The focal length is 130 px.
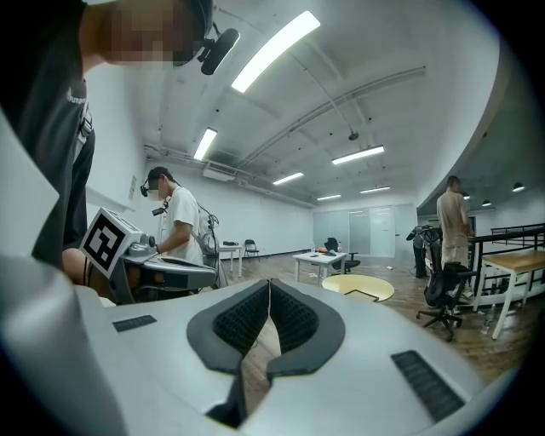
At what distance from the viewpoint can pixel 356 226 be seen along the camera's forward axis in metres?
5.83

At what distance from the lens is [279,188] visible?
19.670ft

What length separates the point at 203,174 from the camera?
3845 millimetres

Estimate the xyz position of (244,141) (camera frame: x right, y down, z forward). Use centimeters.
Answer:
(-70.1, -199.2, 313.2)

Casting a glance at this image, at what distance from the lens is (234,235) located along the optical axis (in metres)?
4.72

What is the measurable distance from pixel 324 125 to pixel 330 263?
122.97 inches

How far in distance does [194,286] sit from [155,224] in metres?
4.29

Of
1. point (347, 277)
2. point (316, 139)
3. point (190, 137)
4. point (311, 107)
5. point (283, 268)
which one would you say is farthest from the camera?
point (283, 268)

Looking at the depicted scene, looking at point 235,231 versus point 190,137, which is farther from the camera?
point 235,231

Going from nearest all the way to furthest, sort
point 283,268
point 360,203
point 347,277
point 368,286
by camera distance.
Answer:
1. point 368,286
2. point 347,277
3. point 283,268
4. point 360,203

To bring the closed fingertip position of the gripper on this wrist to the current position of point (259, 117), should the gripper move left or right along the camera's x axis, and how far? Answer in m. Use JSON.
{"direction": "left", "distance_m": 0.243}

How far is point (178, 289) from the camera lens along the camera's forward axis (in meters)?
0.14

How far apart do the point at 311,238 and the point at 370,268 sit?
4326mm

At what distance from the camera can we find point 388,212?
4.74 m

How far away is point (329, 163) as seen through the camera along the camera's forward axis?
4.51m

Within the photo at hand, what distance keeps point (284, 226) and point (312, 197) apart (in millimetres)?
2806

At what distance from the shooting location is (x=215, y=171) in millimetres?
3650

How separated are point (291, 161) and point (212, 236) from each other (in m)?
4.33

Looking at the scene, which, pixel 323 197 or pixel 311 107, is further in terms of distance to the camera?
pixel 323 197

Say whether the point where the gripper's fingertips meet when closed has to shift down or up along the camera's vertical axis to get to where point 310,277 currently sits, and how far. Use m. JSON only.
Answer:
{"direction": "down", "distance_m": 1.551}

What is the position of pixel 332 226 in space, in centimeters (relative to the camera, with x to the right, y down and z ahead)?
(345.6, 56.3, 680.8)

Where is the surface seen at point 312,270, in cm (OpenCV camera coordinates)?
(126.3, 167.1, 368.3)

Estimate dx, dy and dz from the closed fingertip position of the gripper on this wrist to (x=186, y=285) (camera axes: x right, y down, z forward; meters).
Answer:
(-0.109, 0.043, 0.039)

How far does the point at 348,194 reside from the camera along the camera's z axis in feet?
20.95

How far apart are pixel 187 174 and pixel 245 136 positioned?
2.41m

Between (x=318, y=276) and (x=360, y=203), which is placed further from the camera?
(x=360, y=203)

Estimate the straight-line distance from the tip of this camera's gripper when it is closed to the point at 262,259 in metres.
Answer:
5.25
